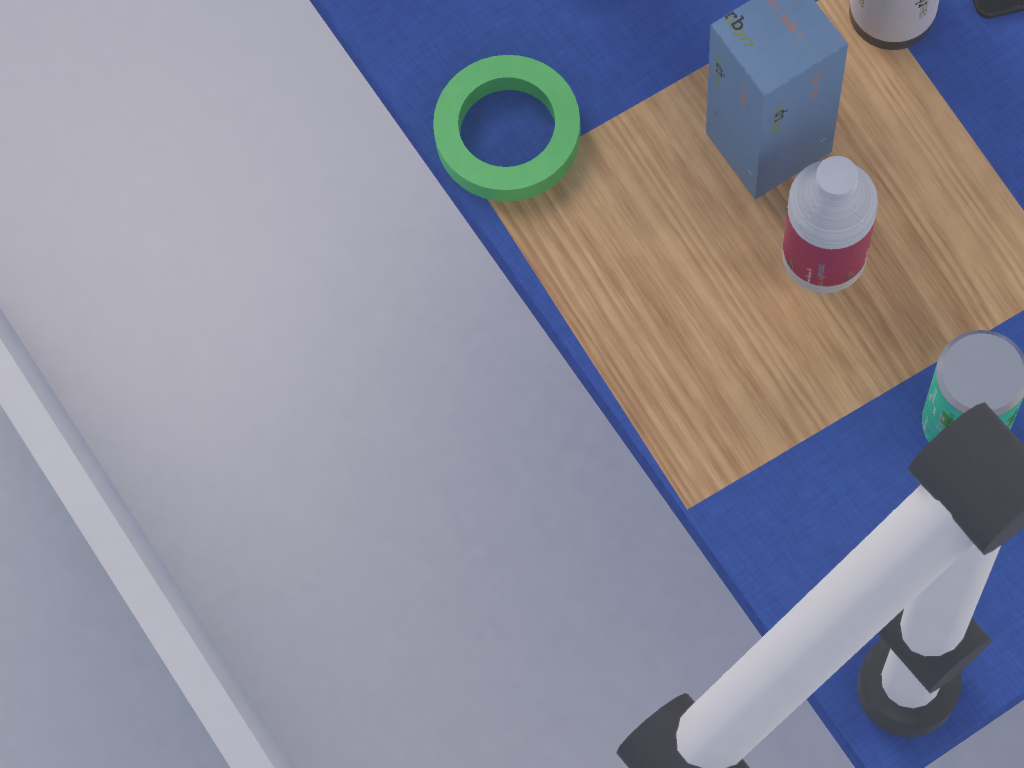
In this photo, of the spot at pixel (x=878, y=700) and the spot at pixel (x=610, y=680), the one closer to the camera is the spot at pixel (x=878, y=700).
In the comparison between the can @ (x=975, y=380) and the spot at pixel (x=366, y=350), the closer to the camera is the can @ (x=975, y=380).
The distance between the lens and the box @ (x=774, y=89) is 2.0 meters.
The camera sees the bottle @ (x=829, y=225) at a depth of 2.0 meters.
The spot at pixel (x=982, y=647) and the spot at pixel (x=629, y=725) differ in depth, and the closer of them is the spot at pixel (x=982, y=647).
The estimated distance from the can @ (x=975, y=380) to the spot at pixel (x=366, y=350) is 1.2 meters.
Checking the spot at pixel (x=902, y=226) against the spot at pixel (x=21, y=505), the farther from the camera turns out to be the spot at pixel (x=21, y=505).
The 3D distance between the bottle @ (x=829, y=225) and the box @ (x=774, y=89) comes to 0.1 meters.
